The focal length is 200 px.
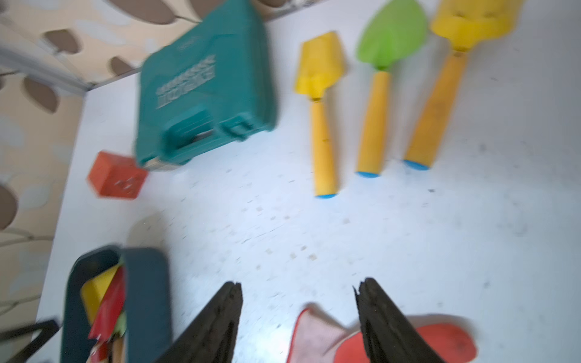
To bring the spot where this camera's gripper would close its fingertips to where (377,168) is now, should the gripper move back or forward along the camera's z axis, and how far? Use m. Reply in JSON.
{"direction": "forward", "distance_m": 0.109}

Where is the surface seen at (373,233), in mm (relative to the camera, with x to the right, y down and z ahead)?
(83, 55, 214)

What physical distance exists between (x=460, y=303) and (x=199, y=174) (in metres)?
0.355

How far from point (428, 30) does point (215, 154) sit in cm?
31.4

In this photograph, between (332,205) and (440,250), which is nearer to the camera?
(440,250)

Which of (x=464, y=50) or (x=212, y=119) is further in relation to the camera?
(x=212, y=119)

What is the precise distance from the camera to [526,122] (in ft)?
0.588

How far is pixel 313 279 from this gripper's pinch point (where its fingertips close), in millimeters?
150

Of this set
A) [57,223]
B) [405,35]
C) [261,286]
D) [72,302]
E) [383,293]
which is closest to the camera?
[383,293]

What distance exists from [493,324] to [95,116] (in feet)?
2.621

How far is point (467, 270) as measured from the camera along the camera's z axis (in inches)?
7.08

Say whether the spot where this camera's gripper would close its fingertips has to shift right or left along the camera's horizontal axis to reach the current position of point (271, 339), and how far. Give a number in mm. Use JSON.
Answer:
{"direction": "left", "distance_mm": 28}

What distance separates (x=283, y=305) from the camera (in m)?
0.241

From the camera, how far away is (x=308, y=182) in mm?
253

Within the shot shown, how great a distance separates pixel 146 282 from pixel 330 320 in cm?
25.6

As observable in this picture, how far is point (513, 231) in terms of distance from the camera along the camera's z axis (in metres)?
0.171

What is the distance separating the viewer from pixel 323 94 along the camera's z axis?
0.789 ft

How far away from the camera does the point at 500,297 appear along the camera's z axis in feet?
0.554

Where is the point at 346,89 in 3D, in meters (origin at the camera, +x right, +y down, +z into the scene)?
(0.063, -0.102, 0.252)

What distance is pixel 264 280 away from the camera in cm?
25.6

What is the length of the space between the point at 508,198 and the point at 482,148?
4.6 cm

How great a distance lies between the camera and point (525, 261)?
0.544 ft

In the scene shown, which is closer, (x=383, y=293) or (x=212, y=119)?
(x=383, y=293)

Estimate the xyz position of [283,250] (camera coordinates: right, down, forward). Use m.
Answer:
(-0.014, 0.084, 0.252)

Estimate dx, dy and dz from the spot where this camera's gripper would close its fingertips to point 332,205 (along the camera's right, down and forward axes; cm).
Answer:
(4.3, -2.1, 14.1)

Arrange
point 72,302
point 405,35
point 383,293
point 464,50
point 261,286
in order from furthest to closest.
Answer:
point 72,302
point 261,286
point 405,35
point 464,50
point 383,293

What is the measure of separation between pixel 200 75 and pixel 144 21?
226 mm
